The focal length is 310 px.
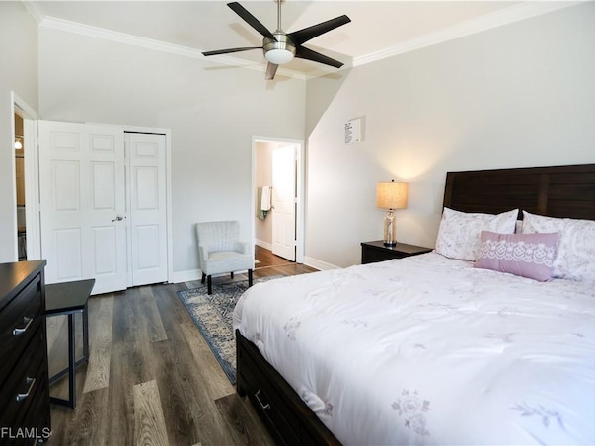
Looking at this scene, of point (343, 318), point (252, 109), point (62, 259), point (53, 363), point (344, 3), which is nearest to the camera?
point (343, 318)

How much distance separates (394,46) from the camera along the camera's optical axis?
3.78m

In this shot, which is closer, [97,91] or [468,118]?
[468,118]

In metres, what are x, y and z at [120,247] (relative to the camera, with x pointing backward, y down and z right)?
(-3.91, 0.30, -2.23)

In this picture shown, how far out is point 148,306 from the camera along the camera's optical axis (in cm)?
350

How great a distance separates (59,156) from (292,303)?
3487mm

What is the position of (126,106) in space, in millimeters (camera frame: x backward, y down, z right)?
(-3922, -1475, -2156)

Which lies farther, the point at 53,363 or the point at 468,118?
the point at 468,118

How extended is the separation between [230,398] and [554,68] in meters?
3.53

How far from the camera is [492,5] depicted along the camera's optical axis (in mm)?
2817

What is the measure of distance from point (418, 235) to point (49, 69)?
4.60 meters

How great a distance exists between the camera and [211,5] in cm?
306

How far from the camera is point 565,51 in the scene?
2.53m

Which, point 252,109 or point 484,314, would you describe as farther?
point 252,109

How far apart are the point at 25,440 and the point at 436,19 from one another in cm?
428

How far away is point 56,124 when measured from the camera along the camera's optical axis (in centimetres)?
347

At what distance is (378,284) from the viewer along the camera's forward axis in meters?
1.95

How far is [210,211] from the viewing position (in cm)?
459

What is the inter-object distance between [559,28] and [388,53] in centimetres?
172

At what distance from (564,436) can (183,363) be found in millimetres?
2275

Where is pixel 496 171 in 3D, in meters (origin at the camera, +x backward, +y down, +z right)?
(-2.91, -0.48, 1.83)

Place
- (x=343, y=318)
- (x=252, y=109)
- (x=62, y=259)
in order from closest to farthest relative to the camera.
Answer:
1. (x=343, y=318)
2. (x=62, y=259)
3. (x=252, y=109)

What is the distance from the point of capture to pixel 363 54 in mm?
4103
